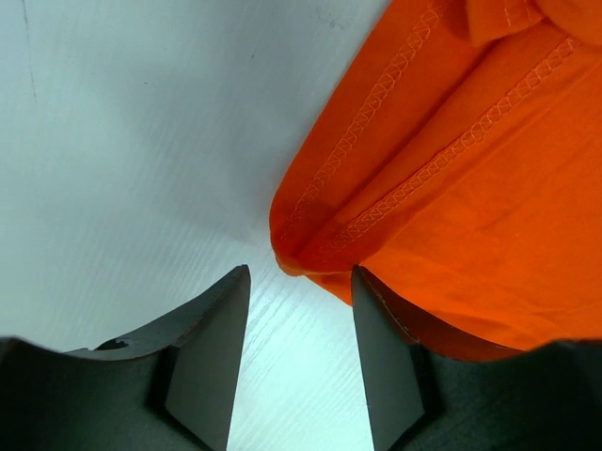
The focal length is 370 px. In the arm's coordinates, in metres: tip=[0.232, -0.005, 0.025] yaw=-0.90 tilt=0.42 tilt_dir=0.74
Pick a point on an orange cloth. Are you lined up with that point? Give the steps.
Orange cloth: at (446, 169)
Spot straight below the gripper: (300, 258)
Offset right in the picture ≈ 0.056 m
Offset up in the picture ≈ 0.040 m
Picture right, in the arm's axes = (cos(yaw), sin(yaw)) = (cos(-0.90), sin(-0.90)) = (0.622, -0.783)
Picture up, in the arm's axes = (-sin(yaw), cos(yaw)) = (0.783, 0.622)
Move = offset right × picture right + offset up × picture up = 0.056 × (0.622, -0.783) + 0.040 × (0.783, 0.622) = (0.066, -0.019) m
Target = tip + move = (0.232, -0.005) + (0.066, -0.019) = (0.298, -0.024) m
Distance to move = √(0.066² + (-0.019)²) = 0.069 m
Lined up (within 0.02 m)? 0.069 ≥ 0.02, so no
